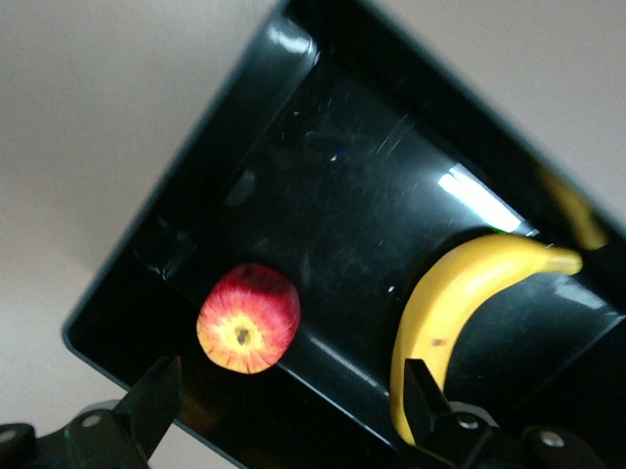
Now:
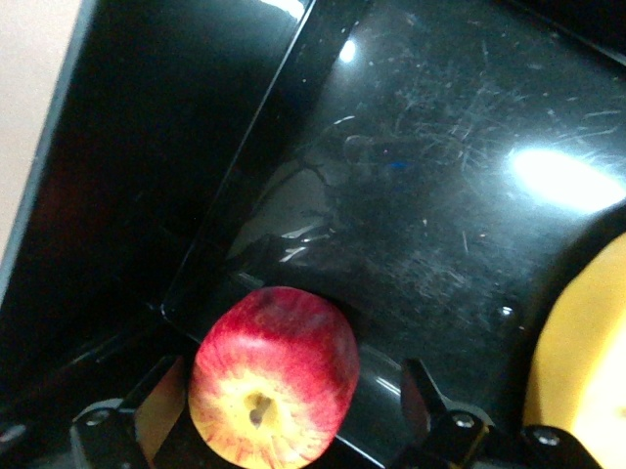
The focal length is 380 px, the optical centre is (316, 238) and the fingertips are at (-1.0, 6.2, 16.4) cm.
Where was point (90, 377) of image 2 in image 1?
[120, 314]
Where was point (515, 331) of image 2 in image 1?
[394, 301]
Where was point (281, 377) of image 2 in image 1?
[259, 315]
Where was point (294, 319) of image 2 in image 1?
[266, 283]
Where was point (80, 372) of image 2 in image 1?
[116, 311]
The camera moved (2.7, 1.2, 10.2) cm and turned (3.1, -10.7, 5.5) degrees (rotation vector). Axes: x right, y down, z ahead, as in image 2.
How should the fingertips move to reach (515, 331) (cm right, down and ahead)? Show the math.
Match in image 1: (394, 301)
Lens distortion: small
With the camera's turn undone = (394, 301) rotated by (-3.1, 10.7, -5.5) degrees = (480, 315)
Parallax in x = 480 − 515 = -35 px
Pixels from centre = 480 − 316 = 164 px
Depth = (focal length × move right − pixels from centre × move ahead) ÷ parallax = (380 × 2.7 − 164 × 10.2) ÷ (-35) = (1026 − 1672.8) ÷ (-35) = -646.8 ÷ (-35) = 18.5 cm
Right of the camera = (x − centre x) × depth ÷ focal length = (515 − 316) × 18.5 ÷ 380 = 9.7 cm
Down from the camera = (y − centre y) × depth ÷ focal length = (331 − 238) × 18.5 ÷ 380 = 4.5 cm
Offset = (right, down, depth) − fingertips = (9.7, 4.5, 18.5) − (-1.0, 6.2, 16.4) = (10.7, -1.7, 2.1) cm
If I closed now, would that point be between the fingertips? no
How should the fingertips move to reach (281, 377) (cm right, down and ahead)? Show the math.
Match in image 1: (259, 315)
Lens distortion: small
With the camera's turn undone = (259, 315) rotated by (-3.1, 10.7, -5.5) degrees = (339, 338)
Parallax in x = 339 − 281 = 58 px
Pixels from centre = 339 − 316 = 23 px
Depth = (focal length × move right − pixels from centre × move ahead) ÷ parallax = (380 × 2.7 − 23 × 10.2) ÷ 58 = (1026 − 234.6) ÷ 58 = 791.4 ÷ 58 = 13.6 cm
Right of the camera = (x − centre x) × depth ÷ focal length = (281 − 316) × 13.6 ÷ 380 = -1.3 cm
Down from the camera = (y − centre y) × depth ÷ focal length = (377 − 238) × 13.6 ÷ 380 = 5.0 cm
Offset = (right, down, depth) − fingertips = (-1.3, 5.0, 13.6) − (-1.0, 6.2, 16.4) = (-0.3, -1.2, -2.8) cm
If I closed now, would that point be between the fingertips? maybe
